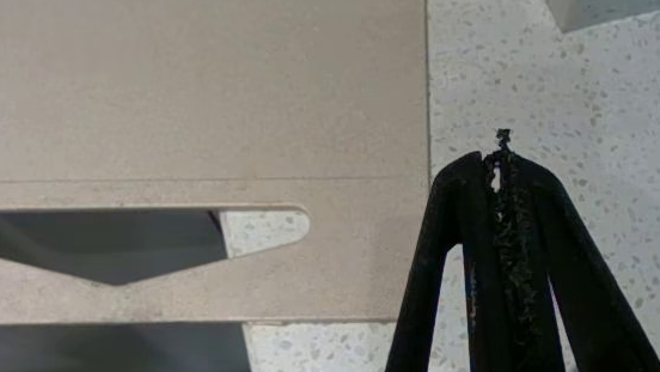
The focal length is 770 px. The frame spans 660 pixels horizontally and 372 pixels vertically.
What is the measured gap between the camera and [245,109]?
1.140ft

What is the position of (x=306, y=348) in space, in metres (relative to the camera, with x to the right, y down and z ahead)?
(-0.009, 0.063, 0.303)

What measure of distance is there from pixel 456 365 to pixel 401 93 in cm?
12.3

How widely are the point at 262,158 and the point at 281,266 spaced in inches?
1.95

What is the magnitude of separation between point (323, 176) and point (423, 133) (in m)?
0.05

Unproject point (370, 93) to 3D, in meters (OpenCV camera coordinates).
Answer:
(0.018, -0.040, 0.344)

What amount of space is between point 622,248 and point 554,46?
10.1cm

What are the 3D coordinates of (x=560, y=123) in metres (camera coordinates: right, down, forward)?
(0.101, -0.027, 0.332)

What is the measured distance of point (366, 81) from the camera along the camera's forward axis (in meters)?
0.35

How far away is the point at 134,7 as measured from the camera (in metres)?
0.38

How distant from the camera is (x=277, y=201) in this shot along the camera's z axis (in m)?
0.33

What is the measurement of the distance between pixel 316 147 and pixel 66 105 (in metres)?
0.11

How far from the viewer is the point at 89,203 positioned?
335mm

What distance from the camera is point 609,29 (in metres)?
0.35

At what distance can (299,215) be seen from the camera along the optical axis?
12.83 inches

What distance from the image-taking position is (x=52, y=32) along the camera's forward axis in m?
0.38

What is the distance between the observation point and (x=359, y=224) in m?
0.32
